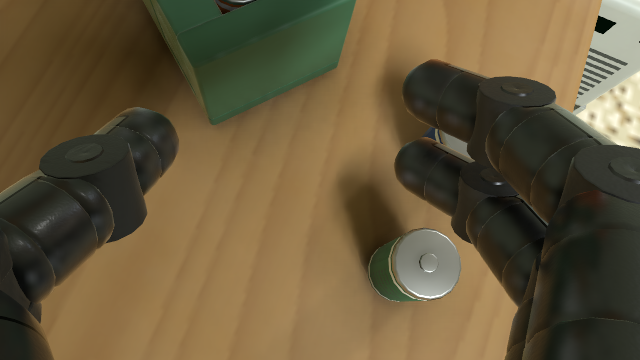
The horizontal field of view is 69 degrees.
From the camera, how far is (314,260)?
0.27 metres

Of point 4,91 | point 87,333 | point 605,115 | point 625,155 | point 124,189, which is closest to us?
point 625,155

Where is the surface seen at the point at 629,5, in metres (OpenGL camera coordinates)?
(0.465, 0.262, -0.702)

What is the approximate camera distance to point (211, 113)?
0.870 ft

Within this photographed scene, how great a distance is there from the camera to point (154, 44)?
0.29 metres

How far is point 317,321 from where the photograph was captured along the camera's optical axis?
10.27 inches

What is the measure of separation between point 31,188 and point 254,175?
19.0cm

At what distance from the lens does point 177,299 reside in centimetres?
25.6

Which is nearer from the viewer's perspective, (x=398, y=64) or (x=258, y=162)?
(x=258, y=162)

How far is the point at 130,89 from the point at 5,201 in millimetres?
215

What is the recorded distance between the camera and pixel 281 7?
0.23m

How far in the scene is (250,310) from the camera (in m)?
0.26

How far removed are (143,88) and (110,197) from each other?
0.20 m

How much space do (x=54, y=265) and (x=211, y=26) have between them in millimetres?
158

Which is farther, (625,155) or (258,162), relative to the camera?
(258,162)

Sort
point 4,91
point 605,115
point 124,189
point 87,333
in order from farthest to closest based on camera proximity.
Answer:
point 605,115
point 4,91
point 87,333
point 124,189

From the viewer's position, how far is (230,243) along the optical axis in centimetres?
26.7

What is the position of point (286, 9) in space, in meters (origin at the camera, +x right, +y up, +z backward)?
(-0.016, 0.082, -0.225)

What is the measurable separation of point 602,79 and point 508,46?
0.67 m

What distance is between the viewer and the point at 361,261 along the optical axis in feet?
0.89

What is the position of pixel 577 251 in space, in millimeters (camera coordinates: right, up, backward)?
(34, -9, -61)

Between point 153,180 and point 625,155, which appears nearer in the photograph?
point 625,155

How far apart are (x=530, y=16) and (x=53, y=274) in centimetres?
34.0
